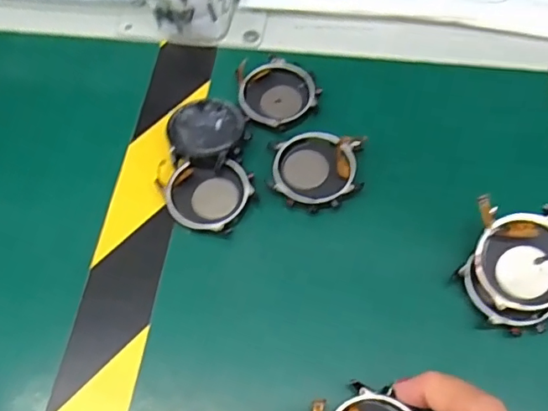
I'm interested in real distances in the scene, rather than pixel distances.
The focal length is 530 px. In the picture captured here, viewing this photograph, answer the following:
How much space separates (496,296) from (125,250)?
19.2 centimetres

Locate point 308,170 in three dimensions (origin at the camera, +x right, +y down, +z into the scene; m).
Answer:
(0.019, -0.020, 0.297)

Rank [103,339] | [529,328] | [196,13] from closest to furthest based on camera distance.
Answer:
[529,328] → [103,339] → [196,13]

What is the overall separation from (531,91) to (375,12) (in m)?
0.112

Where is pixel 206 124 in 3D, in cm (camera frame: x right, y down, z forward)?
(-3.8, -4.6, 30.0)

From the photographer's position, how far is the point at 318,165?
298 mm

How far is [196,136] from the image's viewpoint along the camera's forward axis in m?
0.297

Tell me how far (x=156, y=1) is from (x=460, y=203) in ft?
0.707

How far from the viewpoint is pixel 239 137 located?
0.300 m

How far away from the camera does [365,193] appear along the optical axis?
11.78 inches

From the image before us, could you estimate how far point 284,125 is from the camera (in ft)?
1.010

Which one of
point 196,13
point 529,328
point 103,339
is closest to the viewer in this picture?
point 529,328

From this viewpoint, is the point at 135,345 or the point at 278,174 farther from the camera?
the point at 278,174

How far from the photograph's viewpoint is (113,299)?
11.31 inches

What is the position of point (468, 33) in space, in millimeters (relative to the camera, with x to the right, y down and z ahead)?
(126, -111, 339)

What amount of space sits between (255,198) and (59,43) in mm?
492

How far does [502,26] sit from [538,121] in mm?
73

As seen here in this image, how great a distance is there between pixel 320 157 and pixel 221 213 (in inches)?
2.56

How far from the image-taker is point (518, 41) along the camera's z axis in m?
0.333

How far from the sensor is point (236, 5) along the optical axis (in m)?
0.357

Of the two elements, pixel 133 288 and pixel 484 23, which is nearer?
pixel 133 288

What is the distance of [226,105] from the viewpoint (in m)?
0.311
